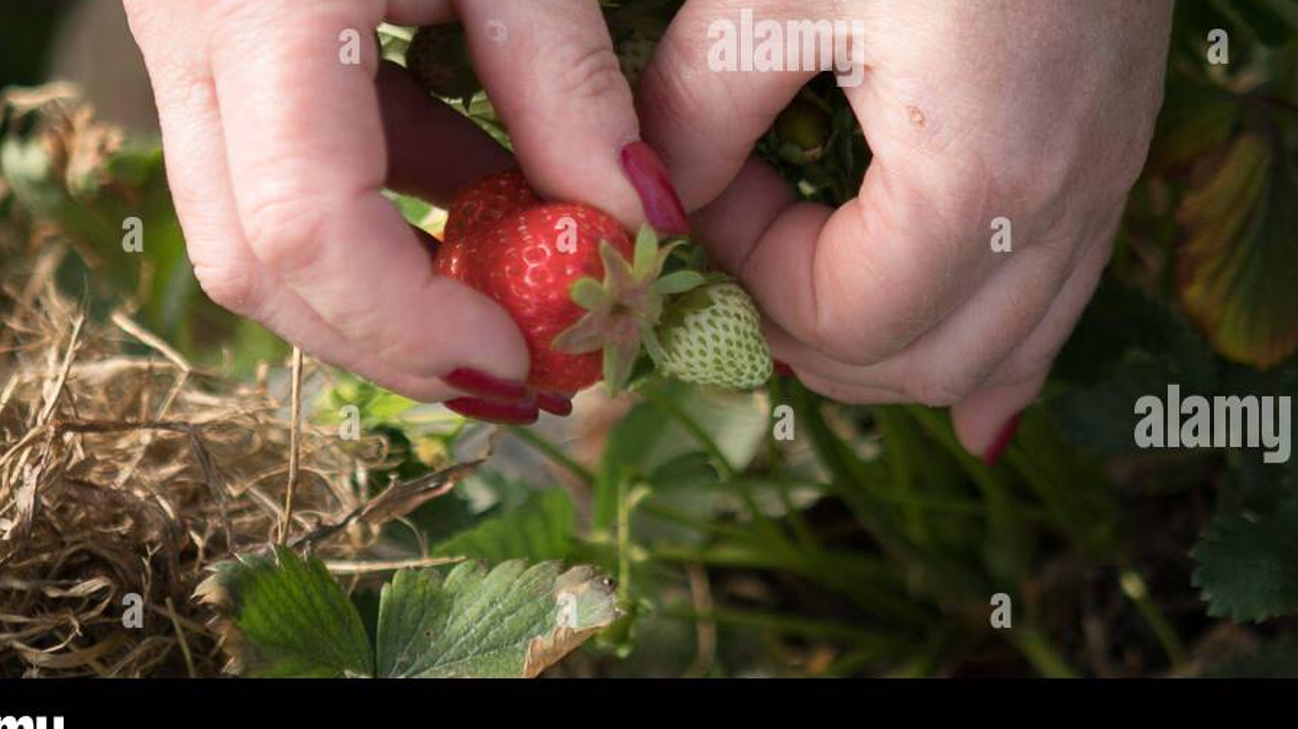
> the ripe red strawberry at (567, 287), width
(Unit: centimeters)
3.2
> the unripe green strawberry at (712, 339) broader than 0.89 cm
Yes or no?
Yes.
